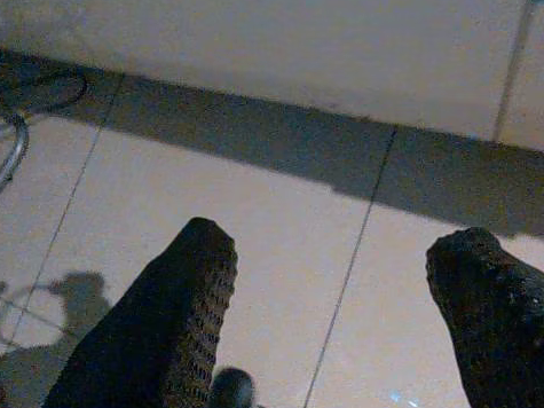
distance camera point (534, 338)
Reply in plain English.
From the lens, point (534, 338) is about 6.3 cm away.

distance camera point (316, 205)
Reply in plain English.
From the lens, point (316, 205) is about 71.1 cm away.

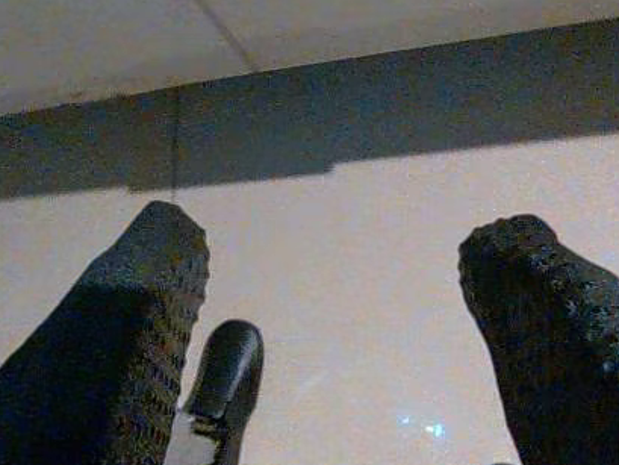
distance camera point (610, 338)
Reply in plain English.
From the lens, point (610, 338) is about 6.8 cm away.

distance camera point (516, 253)
Reply in plain English.
From the lens, point (516, 253) is about 8.8 cm away.

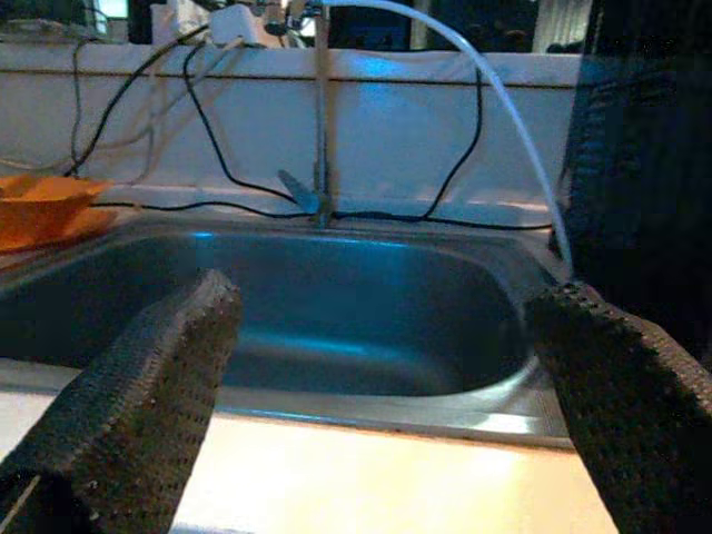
distance camera point (466, 200)
Reply in plain English.
From the lens, point (466, 200) is about 62.1 cm away.

distance camera point (516, 68)
Reply in plain English.
From the lens, point (516, 68) is about 54.6 cm away.

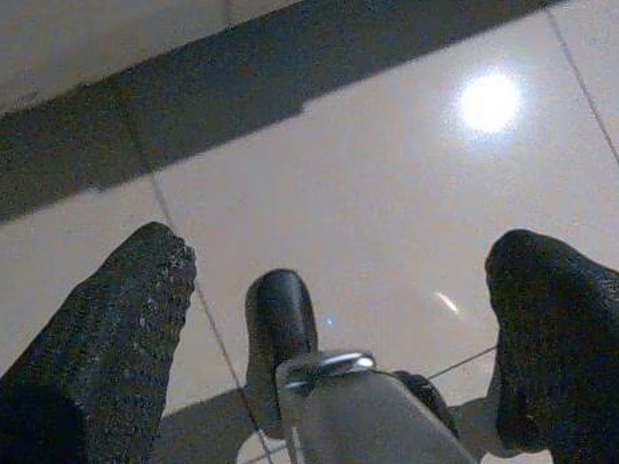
distance camera point (467, 371)
Reply in plain English.
From the lens, point (467, 371) is about 67.3 cm away.

distance camera point (248, 4)
Reply in plain English.
From the lens, point (248, 4) is about 56.0 cm away.

